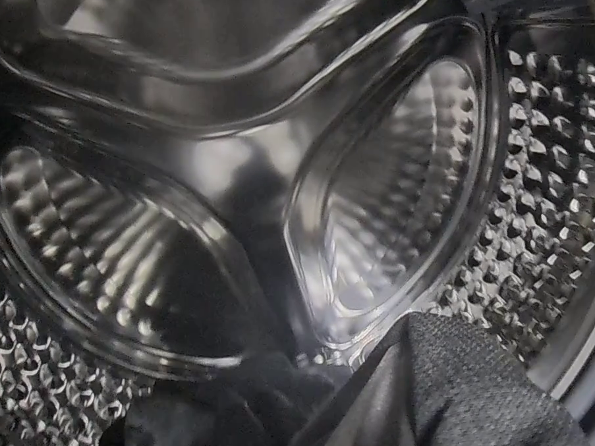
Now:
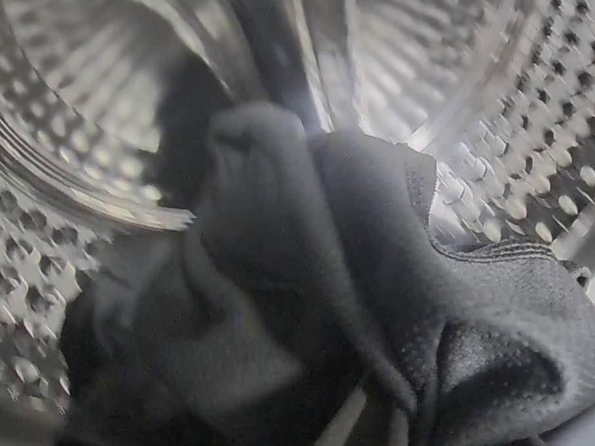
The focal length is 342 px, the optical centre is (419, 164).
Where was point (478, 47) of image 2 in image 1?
[431, 235]
